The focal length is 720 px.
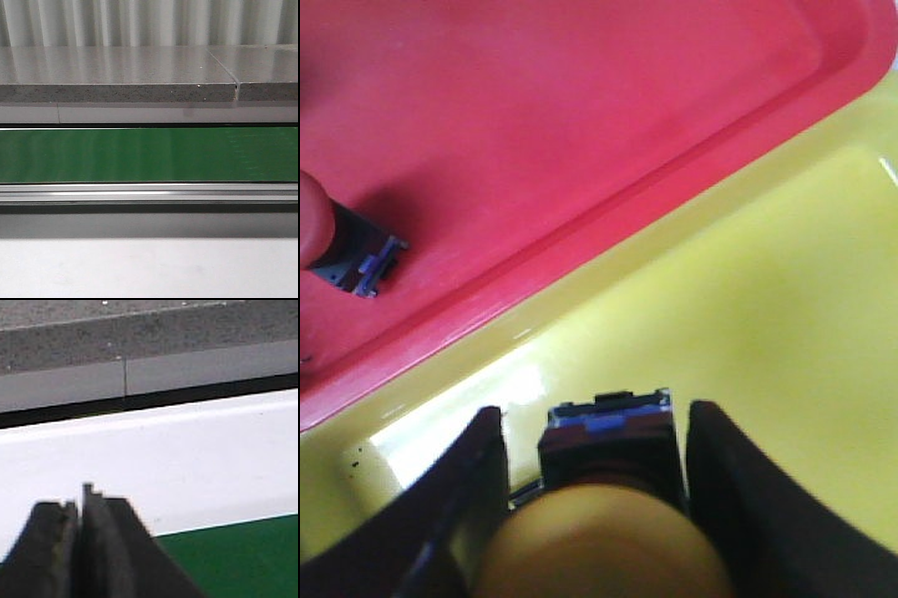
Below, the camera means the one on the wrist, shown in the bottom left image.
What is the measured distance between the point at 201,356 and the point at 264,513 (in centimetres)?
13.6

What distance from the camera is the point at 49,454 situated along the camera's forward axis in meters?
0.548

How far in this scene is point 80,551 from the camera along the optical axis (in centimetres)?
11.8

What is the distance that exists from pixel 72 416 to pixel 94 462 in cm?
6.1

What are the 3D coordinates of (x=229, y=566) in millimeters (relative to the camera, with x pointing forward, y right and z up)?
(390, 41, -60)

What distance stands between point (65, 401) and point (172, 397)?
0.088m

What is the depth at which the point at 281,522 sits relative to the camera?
0.411 metres

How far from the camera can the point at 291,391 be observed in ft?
1.963

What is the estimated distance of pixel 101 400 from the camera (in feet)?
1.914

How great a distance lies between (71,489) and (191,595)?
44.0cm

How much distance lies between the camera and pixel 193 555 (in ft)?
1.294

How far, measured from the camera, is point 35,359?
1.737ft

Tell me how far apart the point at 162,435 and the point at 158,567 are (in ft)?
1.538

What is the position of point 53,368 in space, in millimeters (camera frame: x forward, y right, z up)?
(540, -72, 61)

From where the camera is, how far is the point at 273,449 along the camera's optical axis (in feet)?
1.800

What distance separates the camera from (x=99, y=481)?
20.79 inches

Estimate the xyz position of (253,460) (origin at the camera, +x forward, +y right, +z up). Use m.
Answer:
(0.540, 0.075, -0.008)

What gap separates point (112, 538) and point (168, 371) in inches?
18.77
